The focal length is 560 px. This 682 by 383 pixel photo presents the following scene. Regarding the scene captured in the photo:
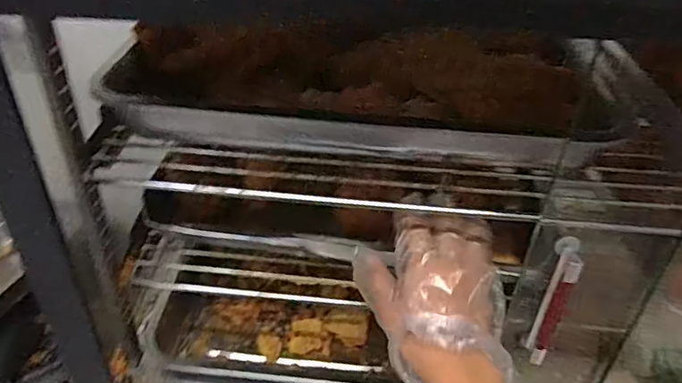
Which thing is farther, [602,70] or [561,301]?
[602,70]

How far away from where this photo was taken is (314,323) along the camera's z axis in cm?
61.5

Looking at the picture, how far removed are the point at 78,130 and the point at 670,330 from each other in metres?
0.677

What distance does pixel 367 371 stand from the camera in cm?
57.4

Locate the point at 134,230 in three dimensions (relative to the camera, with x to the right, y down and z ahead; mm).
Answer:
(-192, 37, 510)

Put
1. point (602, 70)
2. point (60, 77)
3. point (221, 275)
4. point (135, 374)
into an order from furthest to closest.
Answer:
1. point (135, 374)
2. point (221, 275)
3. point (602, 70)
4. point (60, 77)

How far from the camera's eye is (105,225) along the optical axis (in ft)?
1.553

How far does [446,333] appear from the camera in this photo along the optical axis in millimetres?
373

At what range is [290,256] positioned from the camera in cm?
52.7

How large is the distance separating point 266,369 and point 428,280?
0.264m

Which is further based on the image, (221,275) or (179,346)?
(179,346)

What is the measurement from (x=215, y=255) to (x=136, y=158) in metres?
0.121

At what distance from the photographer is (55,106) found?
0.386 metres

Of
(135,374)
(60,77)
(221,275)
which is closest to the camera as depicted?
(60,77)

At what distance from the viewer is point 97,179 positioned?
436 mm

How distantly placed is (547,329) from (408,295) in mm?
103

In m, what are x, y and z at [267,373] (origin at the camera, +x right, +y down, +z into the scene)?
(-0.076, 0.186, 0.577)

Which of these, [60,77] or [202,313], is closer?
[60,77]

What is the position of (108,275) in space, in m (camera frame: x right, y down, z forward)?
(-0.212, 0.077, 0.501)

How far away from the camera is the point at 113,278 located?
508mm

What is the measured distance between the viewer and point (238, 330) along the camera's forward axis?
0.621m

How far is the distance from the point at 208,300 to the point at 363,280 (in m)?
0.257
